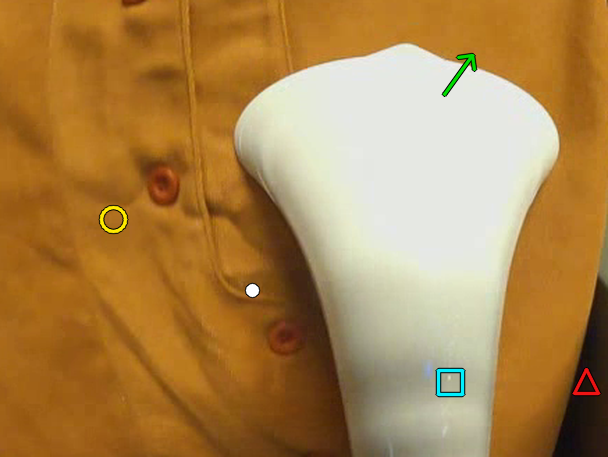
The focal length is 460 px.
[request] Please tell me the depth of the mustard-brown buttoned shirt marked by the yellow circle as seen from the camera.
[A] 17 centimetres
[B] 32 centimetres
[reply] A
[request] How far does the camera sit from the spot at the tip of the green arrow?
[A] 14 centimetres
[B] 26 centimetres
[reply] A
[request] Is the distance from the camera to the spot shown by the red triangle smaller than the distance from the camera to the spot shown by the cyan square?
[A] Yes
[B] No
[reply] B
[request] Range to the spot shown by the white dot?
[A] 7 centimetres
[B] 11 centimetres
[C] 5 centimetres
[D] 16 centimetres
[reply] D
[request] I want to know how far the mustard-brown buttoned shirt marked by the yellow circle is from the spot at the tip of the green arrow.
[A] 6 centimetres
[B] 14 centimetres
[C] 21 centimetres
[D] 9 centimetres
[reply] B
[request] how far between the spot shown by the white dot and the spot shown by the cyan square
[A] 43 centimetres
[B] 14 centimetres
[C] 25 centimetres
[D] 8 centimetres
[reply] D
